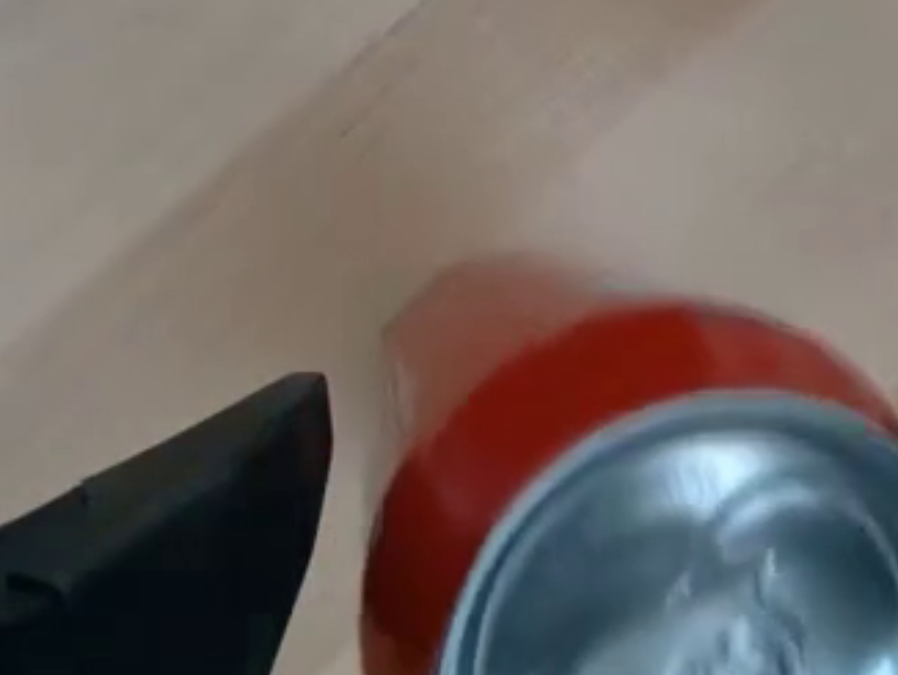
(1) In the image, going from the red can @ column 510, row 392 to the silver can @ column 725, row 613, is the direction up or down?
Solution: down
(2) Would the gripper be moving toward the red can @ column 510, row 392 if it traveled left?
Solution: yes
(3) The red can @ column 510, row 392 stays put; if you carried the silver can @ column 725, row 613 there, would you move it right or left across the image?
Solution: left
